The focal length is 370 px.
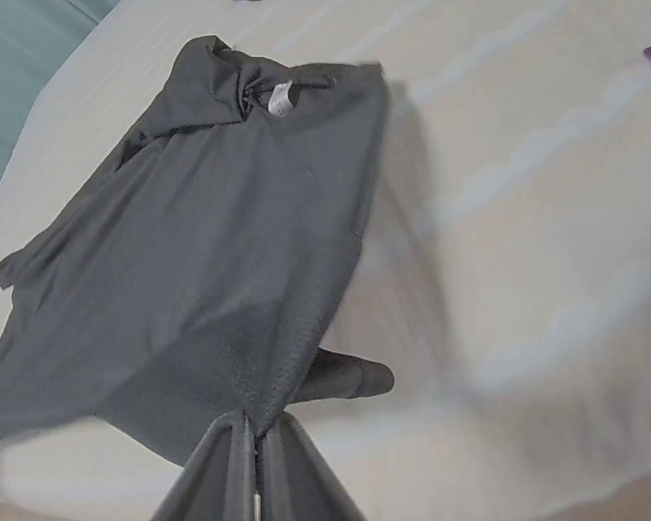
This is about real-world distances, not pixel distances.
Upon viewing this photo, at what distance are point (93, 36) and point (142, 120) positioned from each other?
1.05 m

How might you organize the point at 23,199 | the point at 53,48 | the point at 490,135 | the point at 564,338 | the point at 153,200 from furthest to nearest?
the point at 53,48, the point at 23,199, the point at 153,200, the point at 490,135, the point at 564,338

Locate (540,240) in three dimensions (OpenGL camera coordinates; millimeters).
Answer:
(93, 7, -152)

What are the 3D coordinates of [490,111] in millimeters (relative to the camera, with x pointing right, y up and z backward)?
(89, 75, -182)

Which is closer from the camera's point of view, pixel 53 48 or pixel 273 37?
pixel 273 37

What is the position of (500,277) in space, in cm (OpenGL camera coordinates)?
(7.5, -0.8, -15.6)

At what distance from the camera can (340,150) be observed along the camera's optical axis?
0.20m

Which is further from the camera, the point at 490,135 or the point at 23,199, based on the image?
the point at 23,199

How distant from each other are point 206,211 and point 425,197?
5.80 inches

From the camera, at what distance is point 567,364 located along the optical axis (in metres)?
0.13

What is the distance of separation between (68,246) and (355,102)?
1.191 feet

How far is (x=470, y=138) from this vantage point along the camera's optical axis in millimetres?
184

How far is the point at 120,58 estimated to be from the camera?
1.919ft

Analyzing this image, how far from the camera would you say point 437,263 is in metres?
0.17

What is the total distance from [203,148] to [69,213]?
0.796 ft

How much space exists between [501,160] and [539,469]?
133 millimetres

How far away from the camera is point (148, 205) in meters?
0.30

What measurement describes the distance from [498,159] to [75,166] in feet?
1.84

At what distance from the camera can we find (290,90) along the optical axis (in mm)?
240

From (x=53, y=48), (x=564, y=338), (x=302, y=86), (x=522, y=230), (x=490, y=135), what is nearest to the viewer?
(x=564, y=338)

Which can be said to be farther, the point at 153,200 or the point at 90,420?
the point at 153,200

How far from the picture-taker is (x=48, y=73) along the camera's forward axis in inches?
53.45

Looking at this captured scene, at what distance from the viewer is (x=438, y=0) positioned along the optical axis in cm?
22.7
